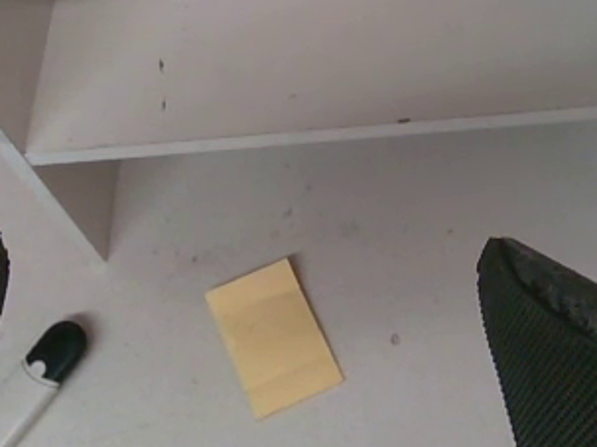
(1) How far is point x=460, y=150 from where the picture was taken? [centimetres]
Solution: About 48.2 centimetres.
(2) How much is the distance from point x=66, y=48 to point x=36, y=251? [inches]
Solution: About 5.8 inches.
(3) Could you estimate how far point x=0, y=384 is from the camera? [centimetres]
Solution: About 43.6 centimetres.
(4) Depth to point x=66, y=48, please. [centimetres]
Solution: About 39.8 centimetres.
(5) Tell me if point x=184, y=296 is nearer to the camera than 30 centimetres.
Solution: No.
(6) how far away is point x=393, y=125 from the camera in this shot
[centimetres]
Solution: About 35.3 centimetres.
